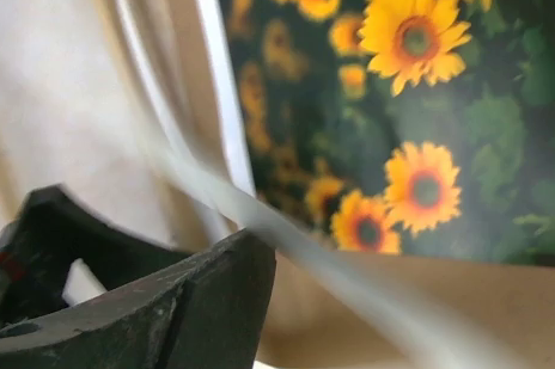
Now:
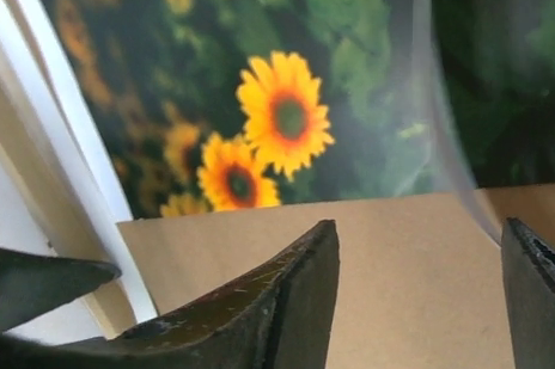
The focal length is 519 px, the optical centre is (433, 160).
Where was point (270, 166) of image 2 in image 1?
[400, 223]
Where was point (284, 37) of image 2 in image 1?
[436, 133]
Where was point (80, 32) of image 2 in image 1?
[258, 93]
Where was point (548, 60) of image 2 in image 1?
out of view
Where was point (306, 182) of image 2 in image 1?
[428, 240]
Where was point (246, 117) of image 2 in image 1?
[389, 183]
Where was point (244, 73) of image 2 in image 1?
[396, 151]
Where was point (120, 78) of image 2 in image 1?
[283, 133]
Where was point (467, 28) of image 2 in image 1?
out of view
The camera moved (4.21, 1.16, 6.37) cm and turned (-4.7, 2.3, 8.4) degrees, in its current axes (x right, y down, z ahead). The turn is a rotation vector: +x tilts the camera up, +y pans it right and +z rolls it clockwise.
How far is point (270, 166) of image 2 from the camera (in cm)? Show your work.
Match in image 1: (400, 223)
Lens distortion: small
With the camera's turn undone = (400, 223) rotated by (4.7, -2.3, -8.4) degrees = (386, 186)
Shift in x = 386 - 270 = 116 px
Pixels from centre = 386 - 433 = -47 px
Depth = (focal length · move right - pixels from centre · move ahead) / shift = (519 · 4.21 - (-47) · 6.37) / 116 = (2184.99 - (-299.39)) / 116 = 2484.38 / 116 = 21.4 cm
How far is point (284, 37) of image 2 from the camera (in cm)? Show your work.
Match in image 1: (436, 133)
Lens distortion: small
With the camera's turn undone = (436, 133) rotated by (4.7, -2.3, -8.4) degrees = (408, 92)
Shift in x = 408 - 284 = 124 px
Pixels from centre = 408 - 433 = -25 px
Depth = (focal length · move right - pixels from centre · move ahead) / shift = (519 · 4.21 - (-25) · 6.37) / 124 = (2184.99 - (-159.25)) / 124 = 2344.24 / 124 = 18.9 cm
